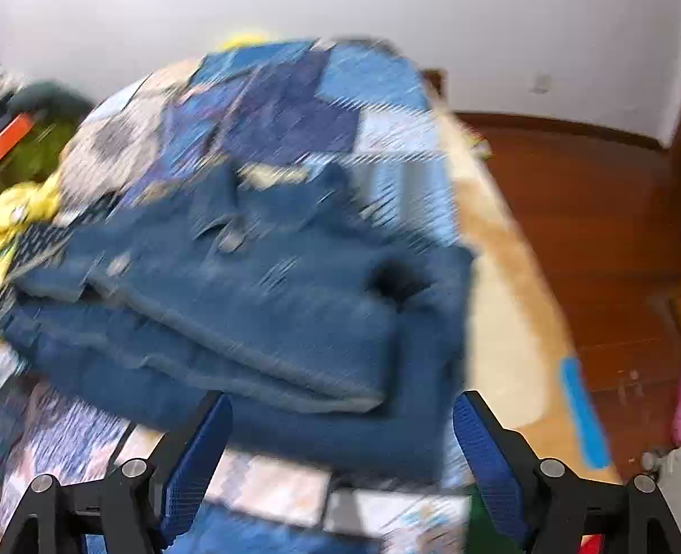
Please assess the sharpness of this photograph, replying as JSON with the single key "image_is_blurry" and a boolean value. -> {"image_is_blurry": true}
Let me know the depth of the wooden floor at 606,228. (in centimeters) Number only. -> 97.7
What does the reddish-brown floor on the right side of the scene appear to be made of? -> The floor appears to be made of polished wood.
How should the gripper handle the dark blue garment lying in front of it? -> It should pinch a folded layer of the fabric firmly and lift slowly so that the garment does not slip or snag the cloth beneath it.
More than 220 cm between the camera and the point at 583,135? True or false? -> false
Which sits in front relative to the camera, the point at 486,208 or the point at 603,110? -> point at 486,208
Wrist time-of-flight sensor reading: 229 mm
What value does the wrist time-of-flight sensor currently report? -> The wrist time-of-flight sensor reports 229 mm.
